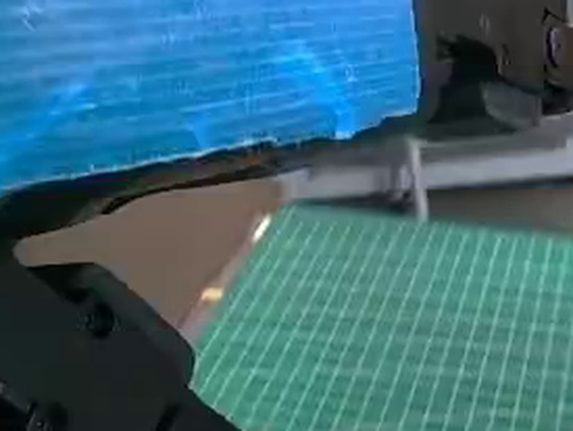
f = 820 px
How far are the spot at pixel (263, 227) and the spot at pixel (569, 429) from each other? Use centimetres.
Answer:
22.3 centimetres
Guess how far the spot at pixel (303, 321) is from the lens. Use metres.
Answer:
0.421 metres
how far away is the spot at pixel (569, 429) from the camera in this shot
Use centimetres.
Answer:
33.9 centimetres
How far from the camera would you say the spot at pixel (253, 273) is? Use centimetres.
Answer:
45.8 centimetres
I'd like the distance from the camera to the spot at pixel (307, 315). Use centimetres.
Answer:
42.5 centimetres
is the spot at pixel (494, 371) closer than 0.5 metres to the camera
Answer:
yes
